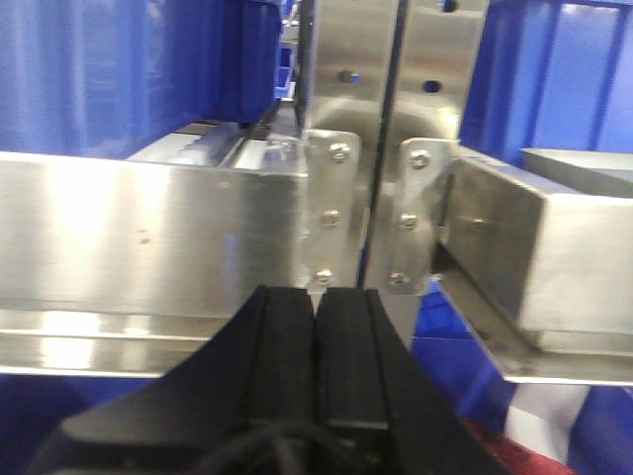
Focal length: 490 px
The depth at the point at (x=20, y=239) is 213 millimeters.
The depth at the point at (x=382, y=415) is 72 millimeters.
The depth at the point at (x=84, y=17) is 235 millimeters.
The depth at the point at (x=176, y=103) is 437 millimeters.
The depth at the point at (x=330, y=125) is 336 millimeters.
The depth at the point at (x=390, y=169) is 344 millimeters.
The photo places the point at (x=530, y=306) at a depth of 247 millimeters.
From the point at (x=530, y=306) to the point at (x=176, y=103) it is 331 millimeters.
